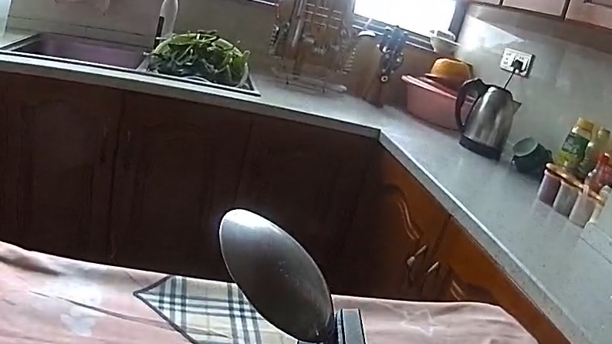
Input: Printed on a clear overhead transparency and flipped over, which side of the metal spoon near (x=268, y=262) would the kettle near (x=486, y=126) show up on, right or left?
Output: left
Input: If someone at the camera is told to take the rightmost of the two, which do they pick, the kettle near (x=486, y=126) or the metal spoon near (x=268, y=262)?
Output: the kettle
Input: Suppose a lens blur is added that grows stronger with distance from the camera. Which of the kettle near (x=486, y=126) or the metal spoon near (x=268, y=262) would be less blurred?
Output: the metal spoon
